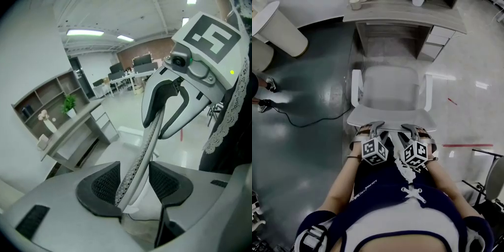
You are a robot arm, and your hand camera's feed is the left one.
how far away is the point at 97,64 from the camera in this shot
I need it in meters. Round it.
3.56 m.

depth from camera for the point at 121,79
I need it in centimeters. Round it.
260 cm.

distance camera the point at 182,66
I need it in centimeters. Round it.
6 cm.

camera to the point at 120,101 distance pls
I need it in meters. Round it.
2.77 m.

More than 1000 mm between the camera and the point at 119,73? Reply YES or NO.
YES.

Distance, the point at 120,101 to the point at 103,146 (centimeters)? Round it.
199 cm.

